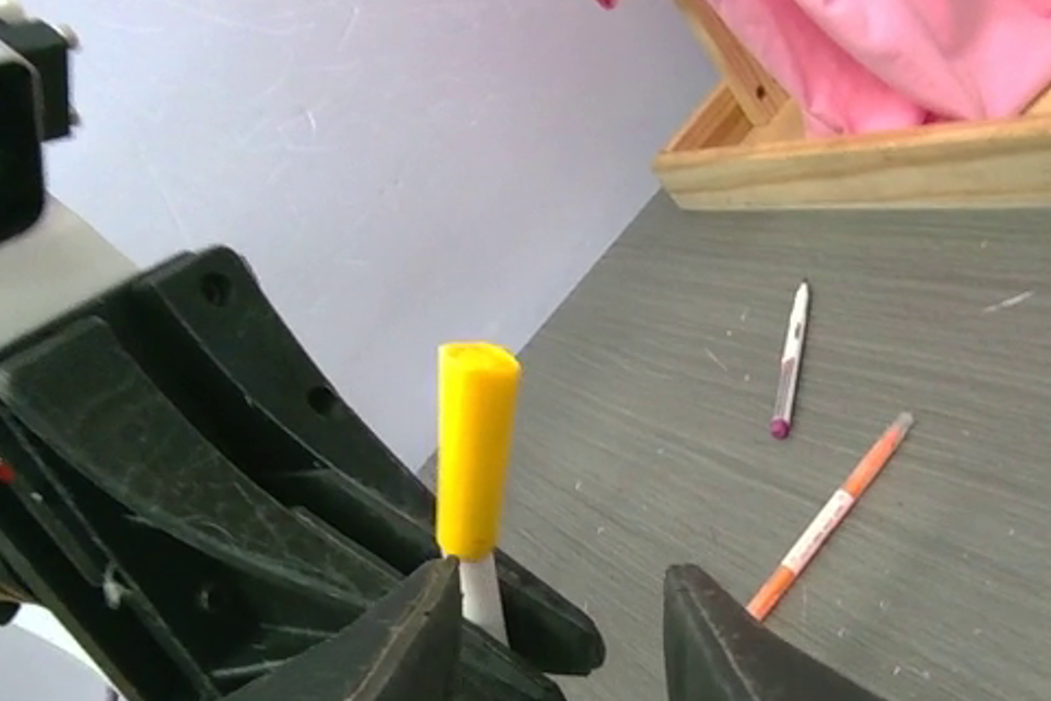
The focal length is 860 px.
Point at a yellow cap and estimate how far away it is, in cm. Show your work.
Position in the image: (480, 373)
Opposite edges: (439, 451), (509, 452)
Size in pixels = sqrt((509 - 439)^2 + (452 - 451)^2) = 70 px
Physical size: about 1.1 cm
Depth = focal length * physical size / size in pixels = 860 * 1.1 / 70 = 13.5 cm
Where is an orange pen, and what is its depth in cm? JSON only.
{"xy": [887, 443], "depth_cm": 43.8}
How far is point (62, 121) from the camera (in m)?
0.18
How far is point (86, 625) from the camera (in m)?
0.18
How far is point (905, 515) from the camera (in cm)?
41.2
